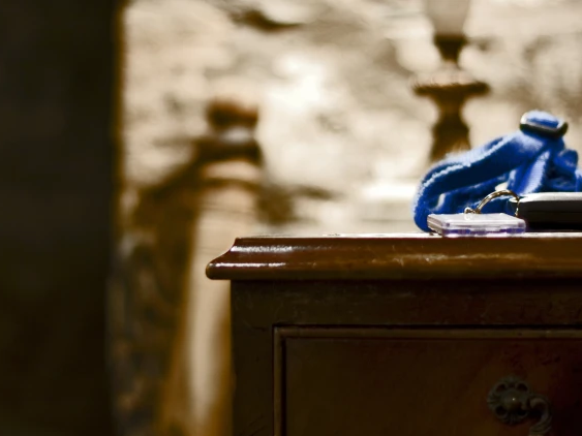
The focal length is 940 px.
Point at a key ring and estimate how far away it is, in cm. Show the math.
Position in the image: (492, 198)
Opposite edges: (464, 210), (516, 193)
Size in the image = sqrt((516 - 464)**2 + (210 - 193)**2) = 55 px
True size ~ 3.3 cm
Distance from the camera = focal length * true size / size in the image = 940 * 3.3 / 55 = 56.4 cm
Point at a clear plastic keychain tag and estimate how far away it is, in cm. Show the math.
Position in the image: (478, 220)
Opposite edges: (427, 225), (524, 221)
Size in the image = sqrt((524 - 427)**2 + (225 - 221)**2) = 97 px
True size ~ 5.2 cm
Distance from the camera = focal length * true size / size in the image = 940 * 5.2 / 97 = 50.4 cm
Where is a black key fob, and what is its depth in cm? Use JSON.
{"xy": [580, 211], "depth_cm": 52.4}
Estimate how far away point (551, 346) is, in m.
0.475
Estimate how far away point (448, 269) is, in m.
0.467
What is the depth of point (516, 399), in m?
0.474
